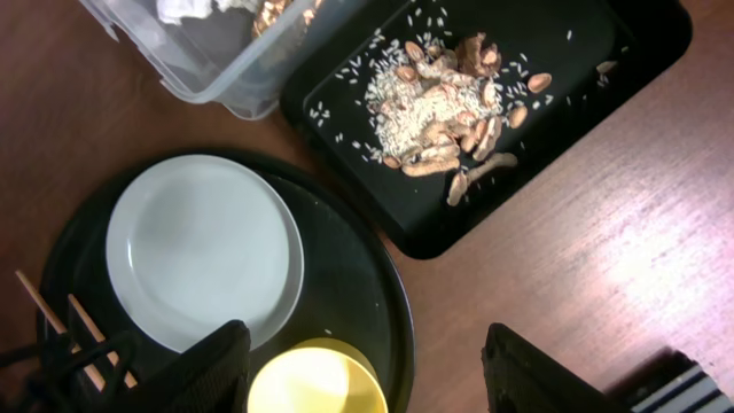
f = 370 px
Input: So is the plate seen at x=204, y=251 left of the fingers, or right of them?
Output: Left
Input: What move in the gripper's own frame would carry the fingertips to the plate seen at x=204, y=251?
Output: 15.2 centimeters left, 11.4 centimeters down, 22.8 centimeters forward
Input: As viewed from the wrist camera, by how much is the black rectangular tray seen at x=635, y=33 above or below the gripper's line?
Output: 7.4 centimeters up
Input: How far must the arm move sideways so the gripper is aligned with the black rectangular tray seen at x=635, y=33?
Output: 21.9 centimeters right
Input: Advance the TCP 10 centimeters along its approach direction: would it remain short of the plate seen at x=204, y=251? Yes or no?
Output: Yes
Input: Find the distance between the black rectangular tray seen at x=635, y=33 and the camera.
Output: About 29.9 centimeters
